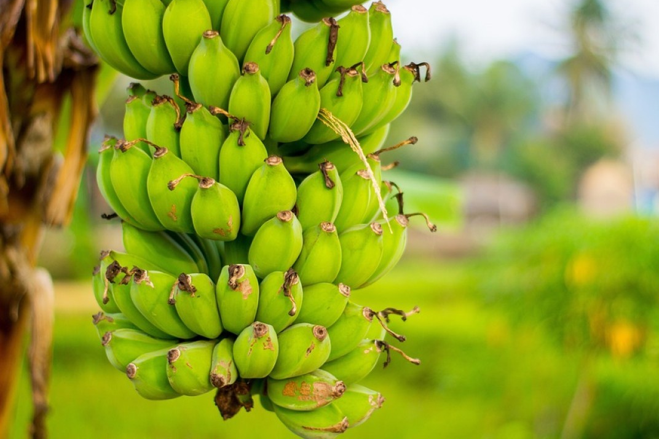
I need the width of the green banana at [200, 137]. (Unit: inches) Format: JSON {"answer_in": 1.6}
